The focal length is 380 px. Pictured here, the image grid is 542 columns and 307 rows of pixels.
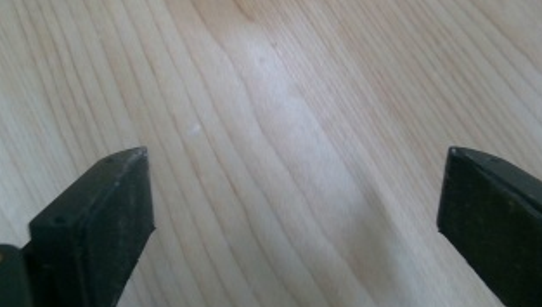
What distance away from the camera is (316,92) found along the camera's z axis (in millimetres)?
140

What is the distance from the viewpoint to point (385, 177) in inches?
5.26

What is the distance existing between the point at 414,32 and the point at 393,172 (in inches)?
2.25

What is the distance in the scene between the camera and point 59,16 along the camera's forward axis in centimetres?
14.5

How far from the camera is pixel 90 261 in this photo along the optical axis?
0.217 feet

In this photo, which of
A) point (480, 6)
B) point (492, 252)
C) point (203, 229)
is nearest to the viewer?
point (492, 252)

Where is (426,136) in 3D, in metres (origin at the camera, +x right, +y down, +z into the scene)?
(0.057, -0.006, 0.137)

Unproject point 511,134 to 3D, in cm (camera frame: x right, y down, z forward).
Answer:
(8.8, -0.7, 13.8)

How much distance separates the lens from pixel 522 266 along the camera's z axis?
0.233 ft

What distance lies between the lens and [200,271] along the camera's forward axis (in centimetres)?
12.5

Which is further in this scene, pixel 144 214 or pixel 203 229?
pixel 203 229

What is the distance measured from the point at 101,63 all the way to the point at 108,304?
0.099 metres

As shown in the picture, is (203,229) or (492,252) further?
(203,229)

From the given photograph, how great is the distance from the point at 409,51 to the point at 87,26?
12.5 cm

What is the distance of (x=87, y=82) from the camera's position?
0.457 feet

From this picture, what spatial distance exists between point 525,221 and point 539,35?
11.4cm

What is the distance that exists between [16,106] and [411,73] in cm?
14.8

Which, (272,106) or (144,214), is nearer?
(144,214)

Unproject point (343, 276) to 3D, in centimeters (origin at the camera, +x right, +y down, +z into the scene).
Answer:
(2.4, 4.1, 12.6)

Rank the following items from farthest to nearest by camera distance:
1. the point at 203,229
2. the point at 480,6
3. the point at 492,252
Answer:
the point at 480,6 → the point at 203,229 → the point at 492,252

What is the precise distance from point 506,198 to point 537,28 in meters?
0.112

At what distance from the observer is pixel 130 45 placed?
0.470 feet

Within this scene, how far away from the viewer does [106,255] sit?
0.072 m
